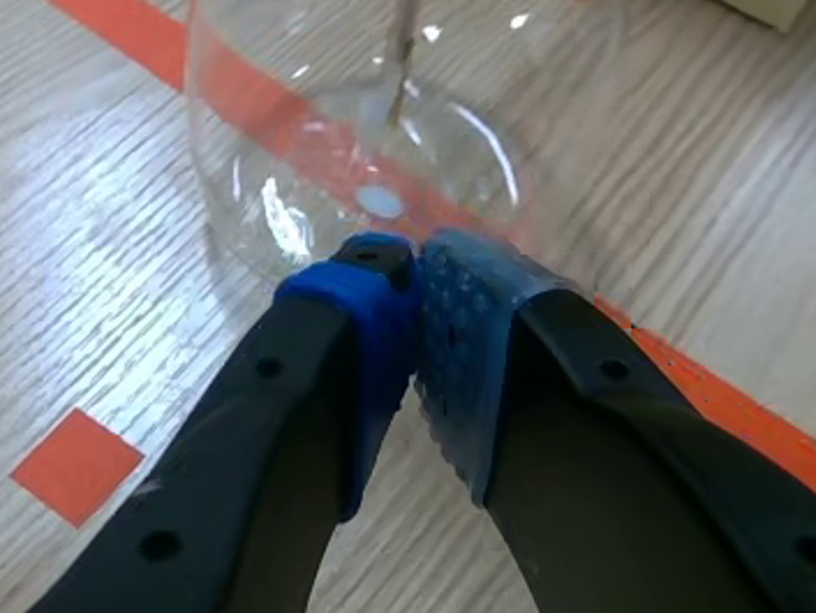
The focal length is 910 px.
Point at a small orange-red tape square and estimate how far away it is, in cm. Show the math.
Pixel: (82, 461)
Edge pixels: (43, 503), (109, 431)
Size in the image = √((109 − 43)² + (503 − 431)²) = 98 px
True size ≈ 2.0 cm
Depth = focal length × true size / size in the image = 910 × 2.0 / 98 = 18.6 cm
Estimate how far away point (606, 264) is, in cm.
23.1
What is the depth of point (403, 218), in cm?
17.7
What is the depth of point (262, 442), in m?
0.080
